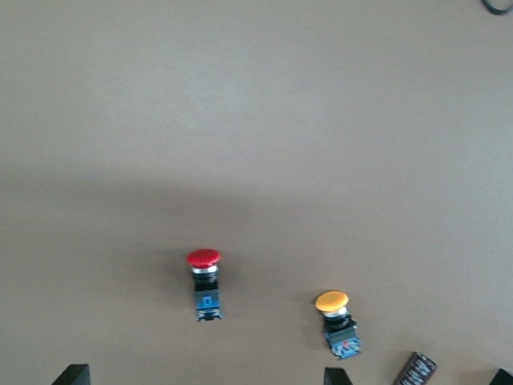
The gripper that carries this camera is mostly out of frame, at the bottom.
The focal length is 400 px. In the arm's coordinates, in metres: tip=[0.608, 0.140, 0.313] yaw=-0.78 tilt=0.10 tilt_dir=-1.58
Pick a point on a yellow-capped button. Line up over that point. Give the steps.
Yellow-capped button: pixel (337, 319)
Where the gripper would land: (206, 233)
Offset right in the image ~ 0.156 m
Offset up in the image ~ -0.107 m
Image right, in the arm's axes = (cos(yaw), sin(yaw)) = (cos(-0.78), sin(-0.78)) = (0.711, -0.703)
Image up, in the arm's axes = (-sin(yaw), cos(yaw)) = (0.703, 0.711)
Move = offset right * image right + offset up * image up = 0.156 * (0.711, -0.703) + (-0.107) * (0.703, 0.711) = (0.036, -0.186) m
Goal = tip + move = (0.608, 0.140) + (0.036, -0.186) = (0.644, -0.046) m
Distance to move = sqrt(0.036**2 + (-0.186)**2) = 0.189 m
Lined up before the move (within 0.02 m)? 0.189 >= 0.02, so no
